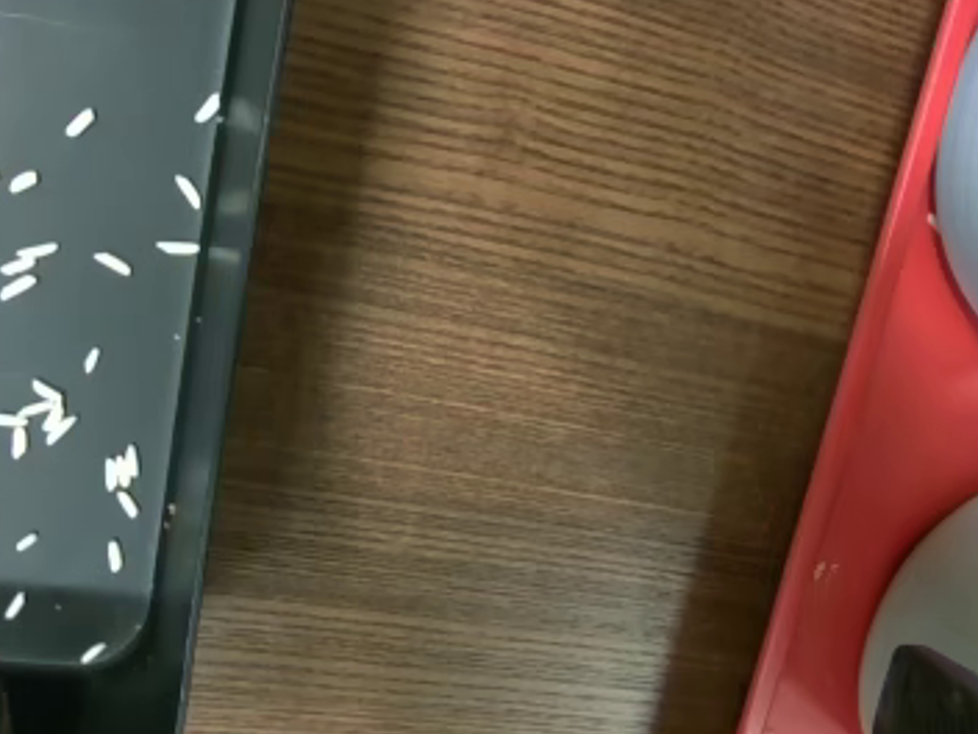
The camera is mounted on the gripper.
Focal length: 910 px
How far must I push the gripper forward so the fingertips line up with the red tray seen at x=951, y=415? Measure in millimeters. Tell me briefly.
I'd say 111 millimetres.

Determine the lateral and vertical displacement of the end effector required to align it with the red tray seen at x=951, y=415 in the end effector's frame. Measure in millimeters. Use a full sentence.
It's 116 millimetres to the right and 28 millimetres down in the gripper's frame.

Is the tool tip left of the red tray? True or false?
True

